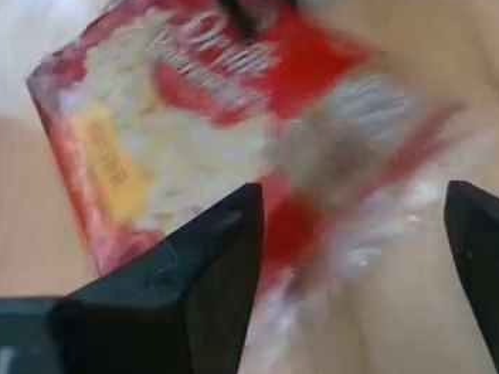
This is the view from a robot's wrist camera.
1. Is the popcorn bag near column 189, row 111 beyond where the jaws end up after a 0.032 m advance along their pointing direction? Write 1 for yes and 0 for no.
1
2. Q: in the gripper's frame, how should the end effector translate to align with the popcorn bag? [m] Roughly is fine.
left by 0.06 m, then up by 0.01 m
